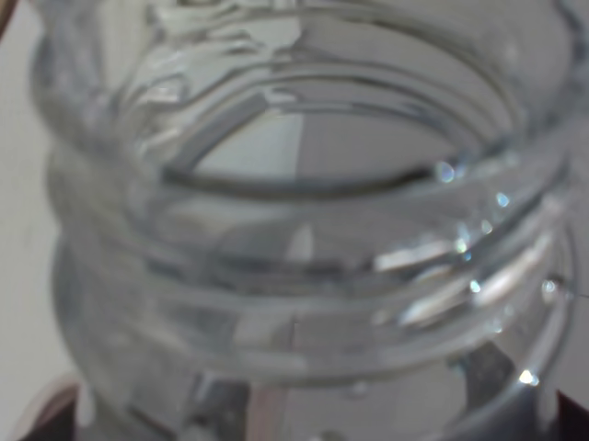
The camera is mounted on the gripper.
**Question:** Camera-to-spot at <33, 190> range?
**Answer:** 22.2 cm.

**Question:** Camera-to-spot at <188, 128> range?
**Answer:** 26.7 cm.

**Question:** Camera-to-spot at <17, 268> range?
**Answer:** 22.7 cm.

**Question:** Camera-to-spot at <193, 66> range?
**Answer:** 27.0 cm.

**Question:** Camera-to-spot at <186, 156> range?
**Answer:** 26.3 cm.

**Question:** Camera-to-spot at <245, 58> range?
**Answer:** 27.7 cm.

